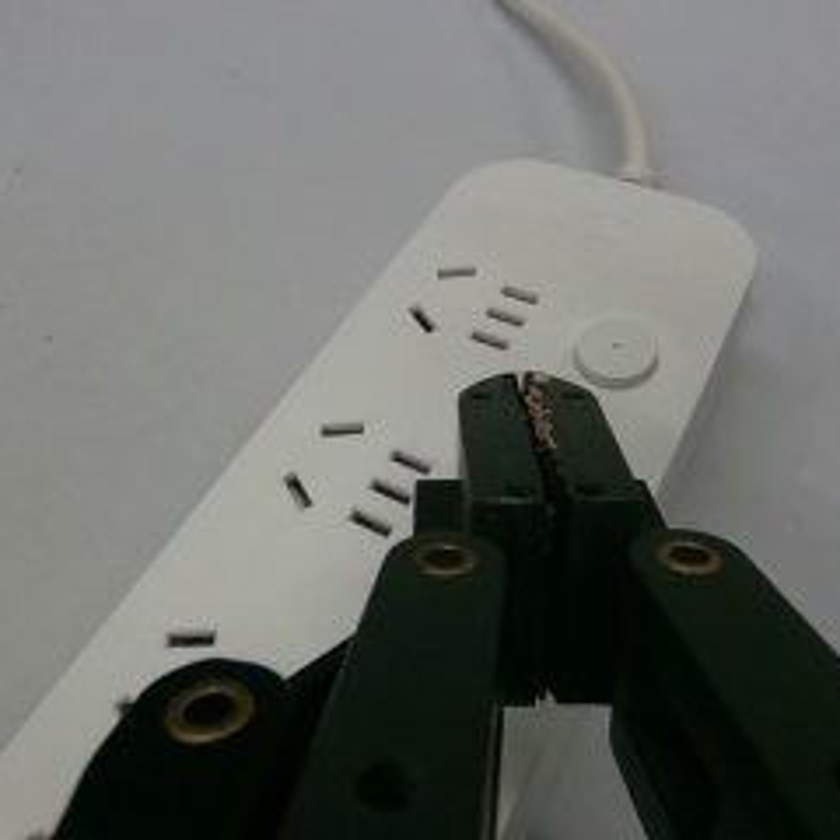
Operator: Direction check: does moving the power strip at [418, 456] to the round button at [614, 355] mean going left or right in the image?
Robot: right
Operator: With fingers that open to 0.029 m, is the round button at [614, 355] too wide for the gripper to close around it?
Robot: No.
